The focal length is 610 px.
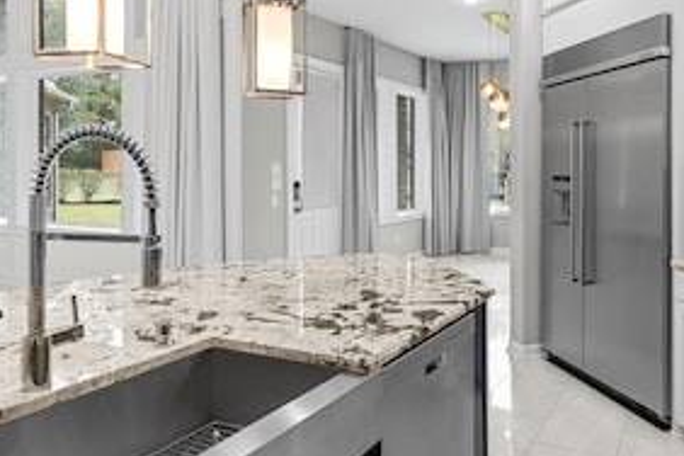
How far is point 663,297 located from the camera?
2.72m

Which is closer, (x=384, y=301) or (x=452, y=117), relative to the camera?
(x=384, y=301)

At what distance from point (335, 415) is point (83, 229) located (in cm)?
530

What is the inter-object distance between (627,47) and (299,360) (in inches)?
96.1

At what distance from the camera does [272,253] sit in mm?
5891

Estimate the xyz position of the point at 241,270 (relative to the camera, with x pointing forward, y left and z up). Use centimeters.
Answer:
(252, 36, -15)

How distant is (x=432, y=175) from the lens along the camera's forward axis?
829 centimetres

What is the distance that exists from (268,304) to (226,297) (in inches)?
7.2

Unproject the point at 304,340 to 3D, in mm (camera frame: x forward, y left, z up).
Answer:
(1498, 68, -259)

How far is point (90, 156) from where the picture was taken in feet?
20.0

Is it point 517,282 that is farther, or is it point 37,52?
point 517,282

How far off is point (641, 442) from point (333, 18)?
16.6 feet

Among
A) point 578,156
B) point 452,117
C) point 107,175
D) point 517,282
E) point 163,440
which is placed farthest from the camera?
point 452,117

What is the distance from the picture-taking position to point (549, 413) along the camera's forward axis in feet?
10.2

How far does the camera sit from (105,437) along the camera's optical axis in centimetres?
151

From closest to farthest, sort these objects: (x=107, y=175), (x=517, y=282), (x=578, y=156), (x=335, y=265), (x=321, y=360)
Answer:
1. (x=321, y=360)
2. (x=335, y=265)
3. (x=578, y=156)
4. (x=517, y=282)
5. (x=107, y=175)

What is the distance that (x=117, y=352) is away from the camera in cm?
147

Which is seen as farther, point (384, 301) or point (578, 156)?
point (578, 156)

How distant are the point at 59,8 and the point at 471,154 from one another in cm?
711

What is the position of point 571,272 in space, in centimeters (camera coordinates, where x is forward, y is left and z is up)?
(344, -139, -26)

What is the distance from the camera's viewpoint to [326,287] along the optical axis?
213 centimetres

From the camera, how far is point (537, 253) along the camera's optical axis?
12.6ft

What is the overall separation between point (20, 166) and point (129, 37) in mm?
2002
